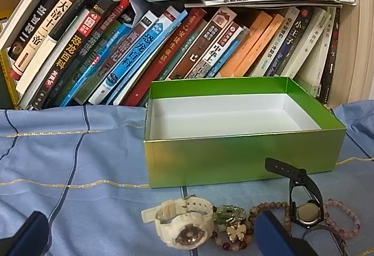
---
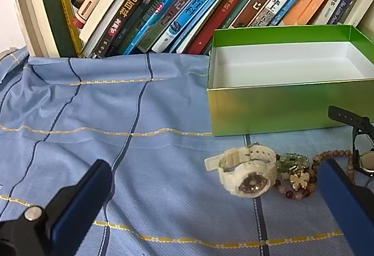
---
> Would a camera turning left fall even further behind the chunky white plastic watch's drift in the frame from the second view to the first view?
No.
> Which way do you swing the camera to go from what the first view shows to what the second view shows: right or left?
Left.
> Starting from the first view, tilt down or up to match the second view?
Down.
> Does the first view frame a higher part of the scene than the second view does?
Yes.
